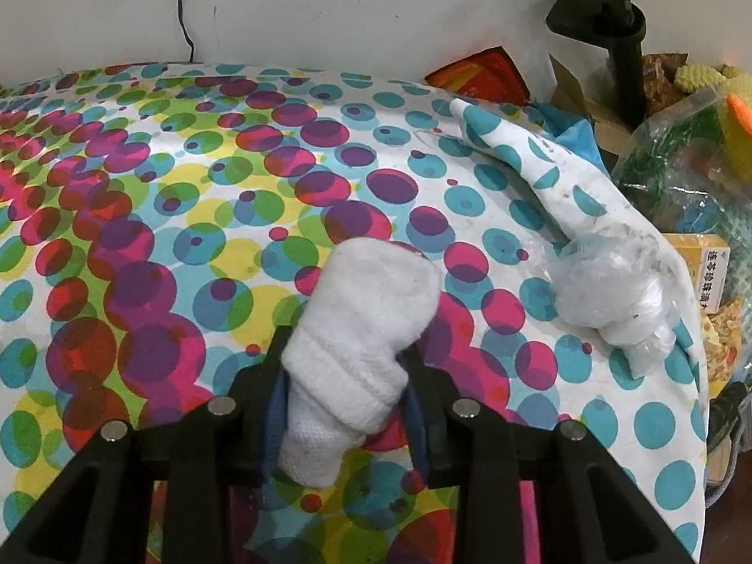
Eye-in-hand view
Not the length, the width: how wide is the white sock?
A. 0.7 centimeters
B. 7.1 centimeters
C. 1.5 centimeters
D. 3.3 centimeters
D
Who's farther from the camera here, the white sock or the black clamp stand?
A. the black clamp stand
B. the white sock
A
